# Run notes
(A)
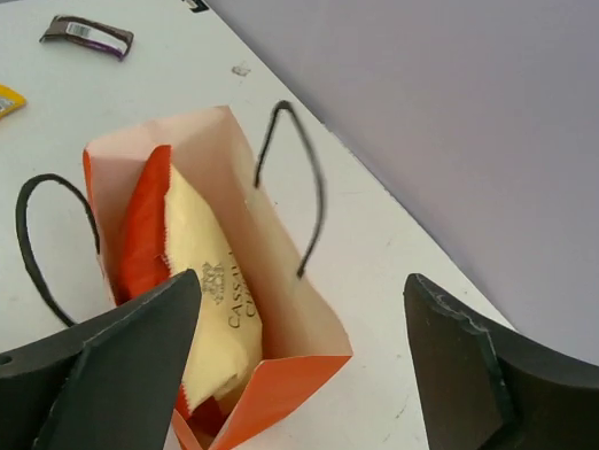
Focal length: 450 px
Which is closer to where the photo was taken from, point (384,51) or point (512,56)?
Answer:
point (512,56)
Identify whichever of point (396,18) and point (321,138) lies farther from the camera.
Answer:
point (321,138)
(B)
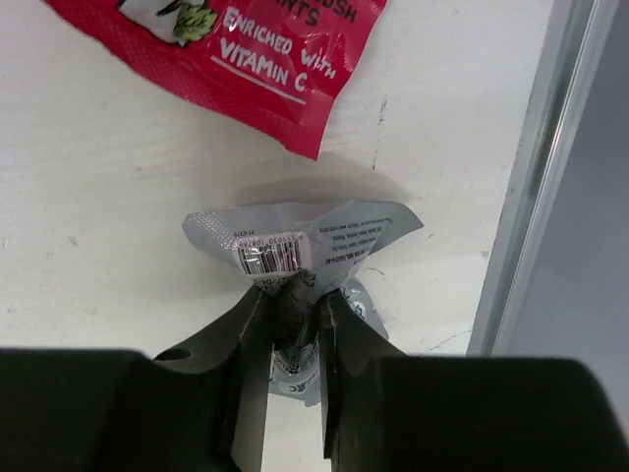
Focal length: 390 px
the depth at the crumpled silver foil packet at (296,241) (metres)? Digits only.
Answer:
0.118
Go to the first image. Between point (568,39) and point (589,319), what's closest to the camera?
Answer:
point (568,39)
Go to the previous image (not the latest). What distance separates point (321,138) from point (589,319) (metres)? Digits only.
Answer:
0.463
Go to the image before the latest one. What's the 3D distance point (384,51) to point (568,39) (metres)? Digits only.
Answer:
0.236
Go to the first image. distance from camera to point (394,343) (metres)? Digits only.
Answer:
0.577
